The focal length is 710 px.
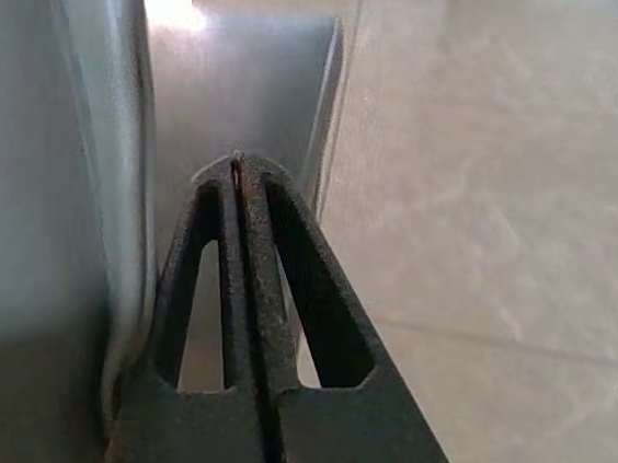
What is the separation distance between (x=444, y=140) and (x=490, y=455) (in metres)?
0.65

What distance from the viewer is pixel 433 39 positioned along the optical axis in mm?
1660

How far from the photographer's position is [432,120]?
1440mm

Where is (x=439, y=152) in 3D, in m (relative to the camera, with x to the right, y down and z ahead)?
(0.235, -0.148, 1.372)

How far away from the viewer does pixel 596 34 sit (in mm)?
1718

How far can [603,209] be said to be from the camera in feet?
4.23

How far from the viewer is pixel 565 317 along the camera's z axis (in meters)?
1.11

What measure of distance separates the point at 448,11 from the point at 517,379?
1045 mm

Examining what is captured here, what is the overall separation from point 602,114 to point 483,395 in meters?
0.75

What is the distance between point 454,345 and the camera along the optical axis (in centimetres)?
104.9

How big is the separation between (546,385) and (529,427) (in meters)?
0.08

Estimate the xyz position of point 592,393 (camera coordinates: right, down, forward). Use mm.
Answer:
(363, 212, 1014)

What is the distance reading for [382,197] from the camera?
1.27m

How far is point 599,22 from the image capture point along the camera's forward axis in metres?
1.76

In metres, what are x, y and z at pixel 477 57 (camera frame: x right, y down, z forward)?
(0.358, -0.382, 1.616)

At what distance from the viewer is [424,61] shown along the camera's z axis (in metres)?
1.60
